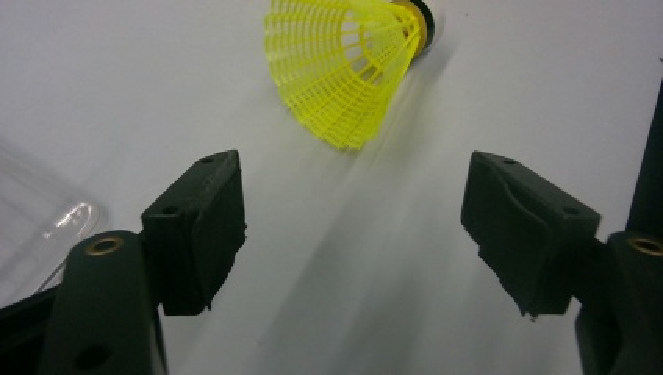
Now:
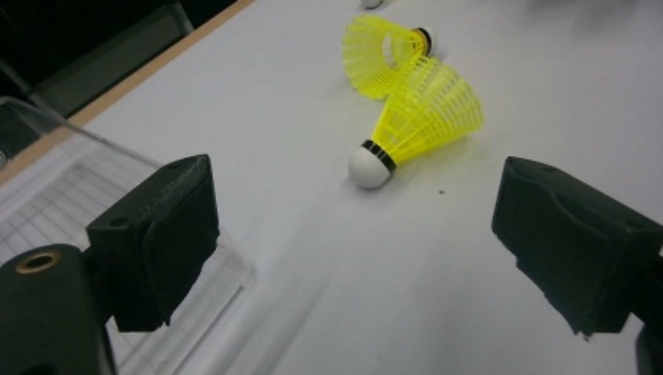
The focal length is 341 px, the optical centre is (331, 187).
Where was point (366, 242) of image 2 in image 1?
[265, 184]
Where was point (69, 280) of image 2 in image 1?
on the gripper
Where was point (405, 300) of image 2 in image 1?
[305, 266]
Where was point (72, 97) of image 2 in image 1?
out of view
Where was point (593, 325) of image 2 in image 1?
on the gripper
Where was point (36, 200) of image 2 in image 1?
out of view
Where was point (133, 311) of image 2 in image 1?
on the gripper
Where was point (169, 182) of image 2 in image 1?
on the gripper
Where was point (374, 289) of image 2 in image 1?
[267, 249]
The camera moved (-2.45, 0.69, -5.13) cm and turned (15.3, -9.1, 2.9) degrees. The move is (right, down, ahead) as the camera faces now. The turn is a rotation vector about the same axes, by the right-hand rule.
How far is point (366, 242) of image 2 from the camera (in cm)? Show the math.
Same point in image 1: (265, 184)
Lens distortion: small
Corrected for the turn = (265, 184) rotated by (-15.3, 9.1, -2.9) degrees = (321, 279)
Parallax in x = 321 - 366 = -45 px
Pixels from centre = 321 - 331 = -10 px
Depth = (focal length × move right - pixels from centre × move ahead) / parallax = (341 × (-2.45) - (-10) × (-5.13)) / (-45) = (-835.45 - 51.3) / (-45) = -886.75 / (-45) = 19.7 cm
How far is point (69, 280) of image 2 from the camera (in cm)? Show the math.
Same point in image 1: it moves with the camera, so can't triangulate
Depth ≈ 5.9 cm
